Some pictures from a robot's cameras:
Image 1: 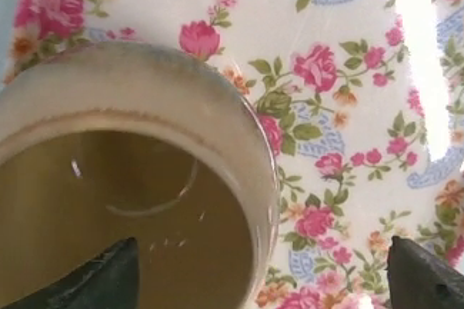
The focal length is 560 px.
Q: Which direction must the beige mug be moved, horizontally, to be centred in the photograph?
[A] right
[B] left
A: A
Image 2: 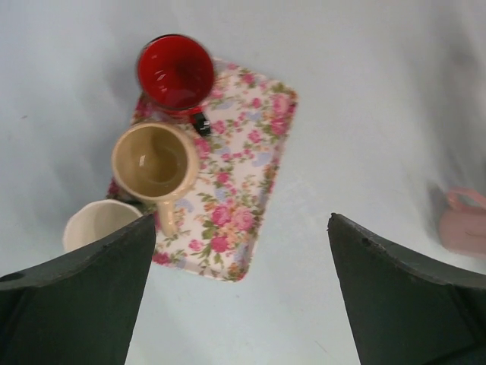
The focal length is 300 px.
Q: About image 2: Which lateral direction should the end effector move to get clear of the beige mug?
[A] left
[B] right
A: B
